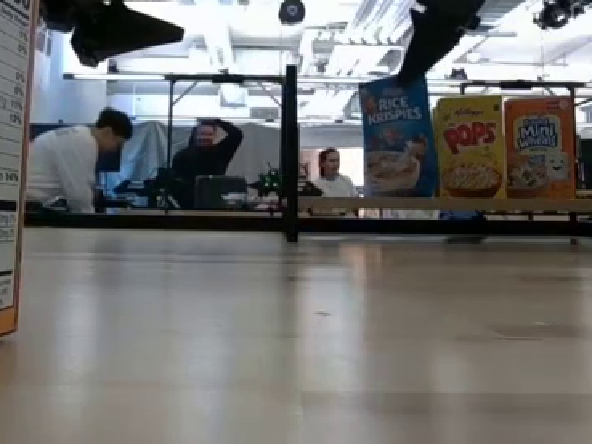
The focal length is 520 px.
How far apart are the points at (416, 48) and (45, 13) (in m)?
0.35
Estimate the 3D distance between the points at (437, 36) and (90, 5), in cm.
33.3
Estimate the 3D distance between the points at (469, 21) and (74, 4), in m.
0.33
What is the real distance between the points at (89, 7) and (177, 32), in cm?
7.5
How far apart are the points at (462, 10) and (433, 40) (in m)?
0.07
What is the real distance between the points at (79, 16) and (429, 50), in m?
0.34
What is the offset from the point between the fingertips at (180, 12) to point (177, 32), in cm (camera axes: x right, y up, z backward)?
-0.7, -1.0, -2.7
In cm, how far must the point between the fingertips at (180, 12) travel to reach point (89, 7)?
8.2
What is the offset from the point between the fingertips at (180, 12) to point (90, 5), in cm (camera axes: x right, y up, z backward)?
-7.9, 1.2, -2.4
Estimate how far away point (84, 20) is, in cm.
44.9
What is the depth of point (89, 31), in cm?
44.3
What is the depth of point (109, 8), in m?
0.45
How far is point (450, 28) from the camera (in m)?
0.51
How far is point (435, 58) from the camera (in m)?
0.53
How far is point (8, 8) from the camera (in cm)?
41.8
